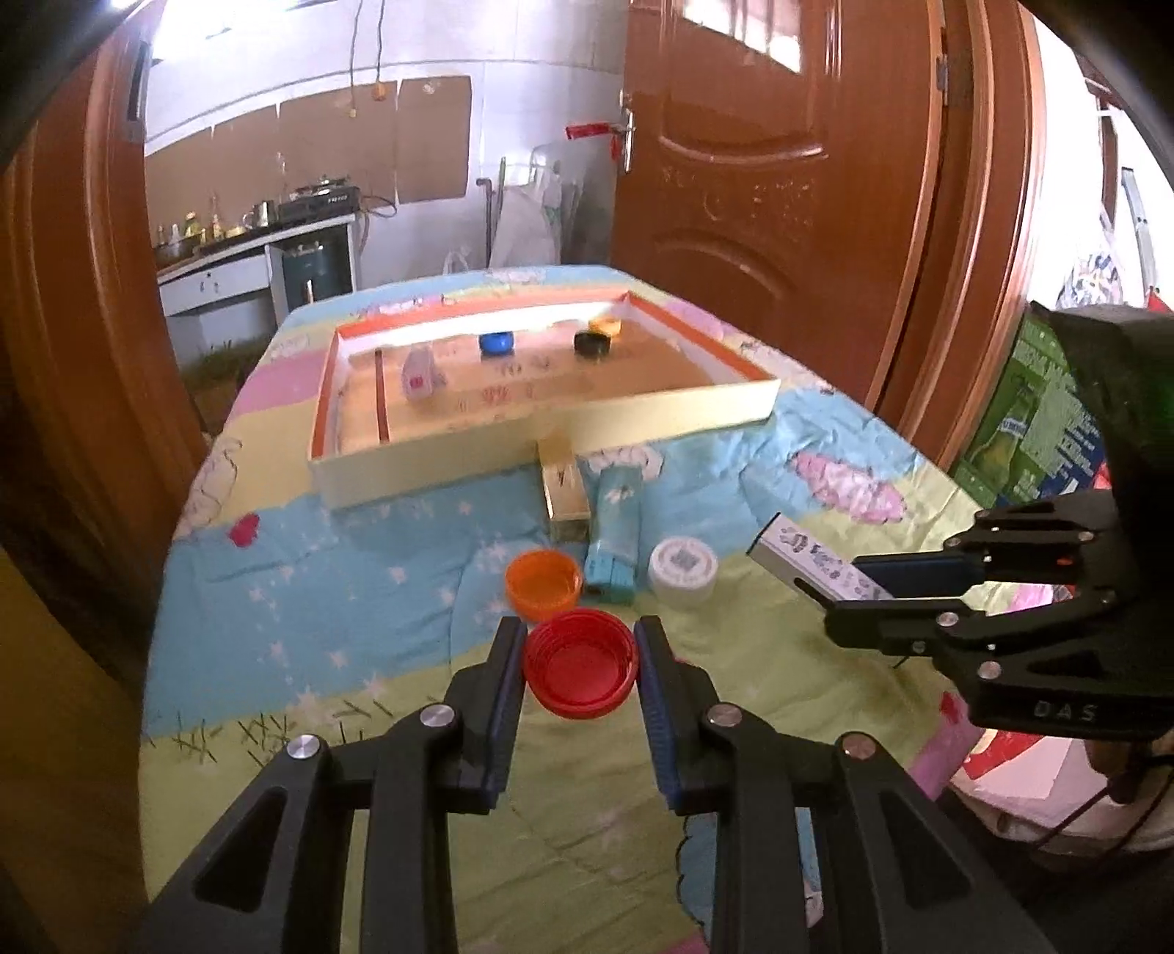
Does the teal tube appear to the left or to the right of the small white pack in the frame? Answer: Right.
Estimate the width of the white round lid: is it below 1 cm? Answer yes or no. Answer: No.
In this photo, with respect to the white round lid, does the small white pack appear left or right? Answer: Left.
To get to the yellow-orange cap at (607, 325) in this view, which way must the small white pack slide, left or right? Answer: Right.
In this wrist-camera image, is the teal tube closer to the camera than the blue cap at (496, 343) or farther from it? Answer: Closer.
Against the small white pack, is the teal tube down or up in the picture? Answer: Down.
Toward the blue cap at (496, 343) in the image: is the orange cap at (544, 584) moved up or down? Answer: Up.
